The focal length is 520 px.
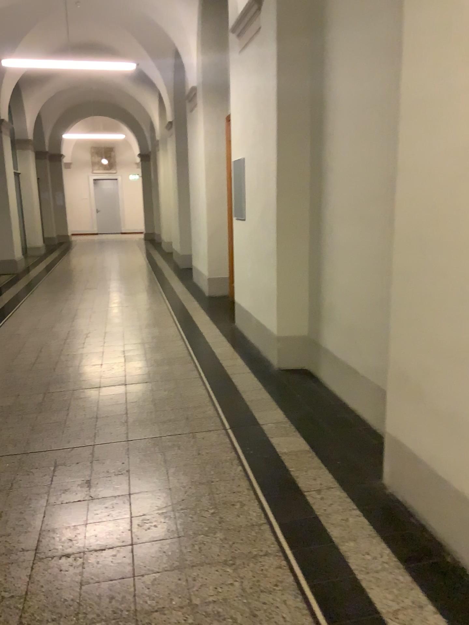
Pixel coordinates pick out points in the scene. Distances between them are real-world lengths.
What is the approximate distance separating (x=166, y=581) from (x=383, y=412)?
5.37ft

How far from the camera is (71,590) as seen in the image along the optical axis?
77.0 inches

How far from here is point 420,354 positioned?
7.43 ft

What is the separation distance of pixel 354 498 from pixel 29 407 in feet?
7.77

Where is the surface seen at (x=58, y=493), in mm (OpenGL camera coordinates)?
(-877, -941, -2604)

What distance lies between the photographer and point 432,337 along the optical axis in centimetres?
215

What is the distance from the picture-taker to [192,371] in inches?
171

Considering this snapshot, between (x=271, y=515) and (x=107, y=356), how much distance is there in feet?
9.07

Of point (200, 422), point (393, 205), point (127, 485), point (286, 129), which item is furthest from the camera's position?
point (286, 129)

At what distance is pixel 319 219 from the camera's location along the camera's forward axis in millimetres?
4129

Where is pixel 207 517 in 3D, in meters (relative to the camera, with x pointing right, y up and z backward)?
(-0.12, -0.97, -2.38)

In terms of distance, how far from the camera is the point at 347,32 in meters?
3.33

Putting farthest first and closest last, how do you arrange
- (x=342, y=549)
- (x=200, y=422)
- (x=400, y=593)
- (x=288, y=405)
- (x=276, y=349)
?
(x=276, y=349) → (x=288, y=405) → (x=200, y=422) → (x=342, y=549) → (x=400, y=593)

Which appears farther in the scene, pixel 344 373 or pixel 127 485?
pixel 344 373

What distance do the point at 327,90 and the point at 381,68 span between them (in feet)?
2.85

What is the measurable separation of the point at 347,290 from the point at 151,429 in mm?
1609

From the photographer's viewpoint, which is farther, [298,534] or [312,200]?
[312,200]

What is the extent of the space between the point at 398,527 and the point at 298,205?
257 centimetres

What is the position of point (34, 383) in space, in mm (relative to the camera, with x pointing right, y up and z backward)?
(-1601, -625, -4172)

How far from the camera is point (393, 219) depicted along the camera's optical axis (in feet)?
7.71

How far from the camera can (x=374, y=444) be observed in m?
3.05

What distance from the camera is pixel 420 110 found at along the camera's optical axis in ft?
6.97

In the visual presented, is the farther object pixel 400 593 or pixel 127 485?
pixel 127 485
